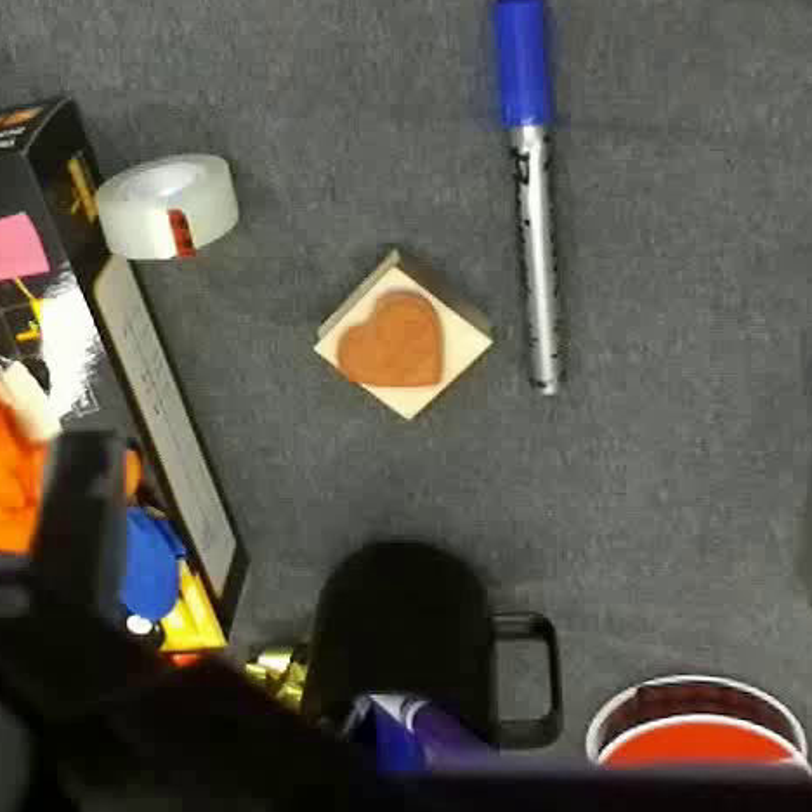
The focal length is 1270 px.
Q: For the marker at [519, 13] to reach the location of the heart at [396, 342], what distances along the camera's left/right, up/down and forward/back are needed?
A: left: 0.033 meters; down: 0.114 meters; forward: 0.075 meters
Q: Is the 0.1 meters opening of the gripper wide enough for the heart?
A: yep
